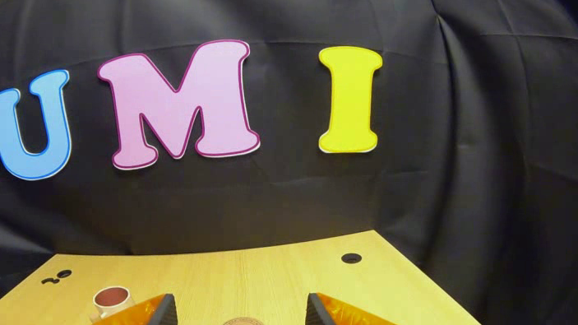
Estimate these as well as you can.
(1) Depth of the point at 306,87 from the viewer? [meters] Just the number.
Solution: 0.623
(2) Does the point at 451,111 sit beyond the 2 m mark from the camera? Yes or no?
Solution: No
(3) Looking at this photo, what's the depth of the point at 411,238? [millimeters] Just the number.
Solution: 803
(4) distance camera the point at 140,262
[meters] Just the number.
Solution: 0.624
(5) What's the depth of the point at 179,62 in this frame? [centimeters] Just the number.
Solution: 52.4
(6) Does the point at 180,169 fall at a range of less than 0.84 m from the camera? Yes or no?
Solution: Yes
